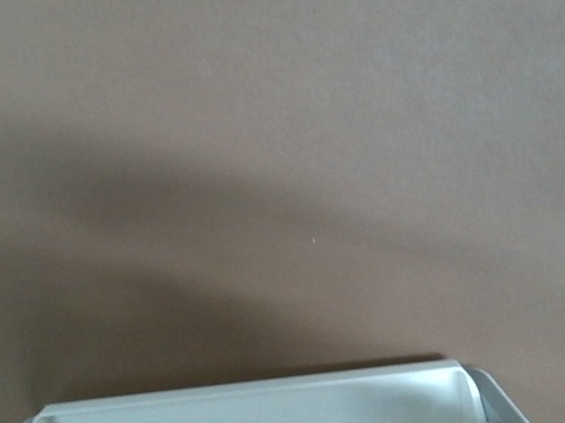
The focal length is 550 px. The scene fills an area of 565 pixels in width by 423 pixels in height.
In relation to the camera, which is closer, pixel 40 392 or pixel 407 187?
pixel 407 187

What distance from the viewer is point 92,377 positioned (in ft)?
1.073

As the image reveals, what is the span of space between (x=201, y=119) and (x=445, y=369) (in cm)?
19.4

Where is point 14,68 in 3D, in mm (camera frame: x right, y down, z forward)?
(-145, -78, 294)

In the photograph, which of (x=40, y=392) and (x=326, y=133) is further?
(x=40, y=392)

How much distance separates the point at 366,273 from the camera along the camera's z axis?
1.039 ft

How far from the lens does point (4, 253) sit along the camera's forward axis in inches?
12.30

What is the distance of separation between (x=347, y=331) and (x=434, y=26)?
17.5 centimetres

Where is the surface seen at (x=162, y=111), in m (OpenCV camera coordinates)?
(-0.066, -0.054, 0.299)

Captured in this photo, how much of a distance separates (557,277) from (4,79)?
1.076ft

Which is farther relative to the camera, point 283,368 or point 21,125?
point 283,368

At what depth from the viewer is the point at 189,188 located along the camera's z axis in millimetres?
307

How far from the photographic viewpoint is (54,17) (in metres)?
0.289

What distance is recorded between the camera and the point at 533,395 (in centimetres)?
33.1

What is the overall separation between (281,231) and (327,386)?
0.093 metres

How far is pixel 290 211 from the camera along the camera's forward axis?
1.016 feet

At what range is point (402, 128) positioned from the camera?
30.2 cm

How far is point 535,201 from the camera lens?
31.0cm

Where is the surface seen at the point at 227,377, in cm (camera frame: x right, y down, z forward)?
(-3.4, 10.1, 32.8)

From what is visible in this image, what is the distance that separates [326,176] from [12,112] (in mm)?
177

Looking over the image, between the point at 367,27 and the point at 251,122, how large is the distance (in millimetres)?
78
